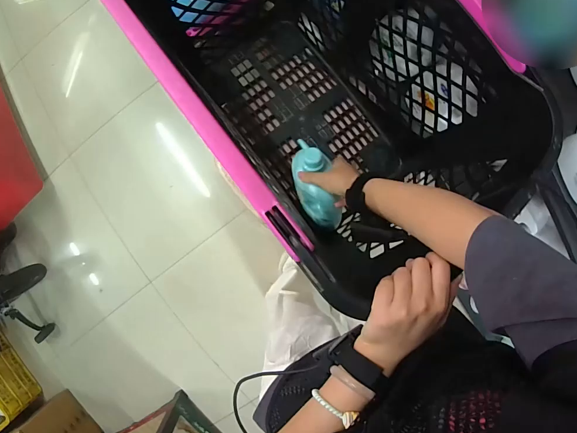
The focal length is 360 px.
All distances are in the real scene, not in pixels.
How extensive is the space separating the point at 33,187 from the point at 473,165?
1479mm

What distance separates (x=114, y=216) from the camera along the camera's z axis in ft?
4.051

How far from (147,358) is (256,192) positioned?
1230mm

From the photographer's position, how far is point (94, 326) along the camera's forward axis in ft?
4.090

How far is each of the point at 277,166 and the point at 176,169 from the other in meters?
0.573

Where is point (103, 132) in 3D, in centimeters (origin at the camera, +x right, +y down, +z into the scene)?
(-69.8, -31.0, 120.2)

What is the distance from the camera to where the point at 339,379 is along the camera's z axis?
1.120 ft

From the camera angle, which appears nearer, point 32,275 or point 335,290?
point 335,290

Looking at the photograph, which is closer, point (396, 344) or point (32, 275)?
point (396, 344)

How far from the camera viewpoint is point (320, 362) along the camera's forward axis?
0.386 meters

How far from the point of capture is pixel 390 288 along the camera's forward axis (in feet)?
1.056

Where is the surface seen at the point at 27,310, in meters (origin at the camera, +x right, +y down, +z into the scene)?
(-1.036, 0.382, 1.120)

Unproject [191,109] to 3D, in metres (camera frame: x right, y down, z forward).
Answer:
(-0.091, -0.100, 0.318)

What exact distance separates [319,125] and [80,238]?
1.032 m

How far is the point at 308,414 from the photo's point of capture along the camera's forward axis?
1.070ft

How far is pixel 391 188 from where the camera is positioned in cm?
39.9

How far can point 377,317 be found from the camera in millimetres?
318

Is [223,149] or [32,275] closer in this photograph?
[223,149]

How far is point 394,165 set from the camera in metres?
0.782

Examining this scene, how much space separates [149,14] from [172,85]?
0.231m

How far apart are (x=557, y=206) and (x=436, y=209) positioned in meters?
0.321
